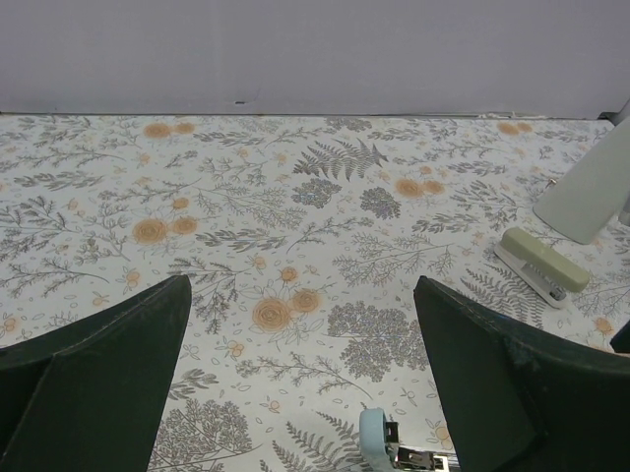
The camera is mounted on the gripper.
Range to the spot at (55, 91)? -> Approx. 58.4 centimetres.
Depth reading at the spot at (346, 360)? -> Approx. 38.6 centimetres.
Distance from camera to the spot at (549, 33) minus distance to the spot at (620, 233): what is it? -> Approx. 9.0 centimetres.
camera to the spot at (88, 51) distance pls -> Approx. 55.0 centimetres.
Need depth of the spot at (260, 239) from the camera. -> Approx. 47.2 centimetres.
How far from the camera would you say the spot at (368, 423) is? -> Approx. 24.6 centimetres.
